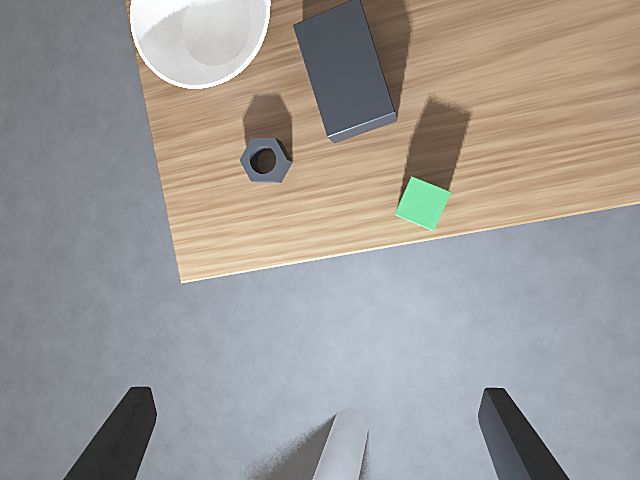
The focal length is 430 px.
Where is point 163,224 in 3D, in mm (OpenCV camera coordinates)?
(-432, -43, 1195)

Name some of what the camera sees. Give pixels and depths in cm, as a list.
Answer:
- nut [253,160]: 39.7 cm
- box [345,71]: 35.1 cm
- bowl [198,38]: 40.8 cm
- cube [422,203]: 34.7 cm

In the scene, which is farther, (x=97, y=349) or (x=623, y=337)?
(x=97, y=349)

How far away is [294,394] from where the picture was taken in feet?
3.770

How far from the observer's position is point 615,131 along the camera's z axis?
34.5cm

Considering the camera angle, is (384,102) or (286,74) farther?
(286,74)

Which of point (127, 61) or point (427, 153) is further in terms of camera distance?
point (127, 61)

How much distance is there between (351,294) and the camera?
1.100 metres

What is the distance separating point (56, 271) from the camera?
1.277 metres

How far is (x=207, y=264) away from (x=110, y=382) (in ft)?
3.455

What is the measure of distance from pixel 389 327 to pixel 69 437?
3.375 feet

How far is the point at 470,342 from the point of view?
104.7cm

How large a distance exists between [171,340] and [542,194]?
1.093 metres

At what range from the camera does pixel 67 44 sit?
1.220 m

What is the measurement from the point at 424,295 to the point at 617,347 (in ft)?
1.441

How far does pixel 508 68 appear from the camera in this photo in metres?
0.358

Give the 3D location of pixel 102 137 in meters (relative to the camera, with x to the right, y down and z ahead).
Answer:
(-0.611, -0.288, 1.216)

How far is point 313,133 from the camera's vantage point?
395 mm
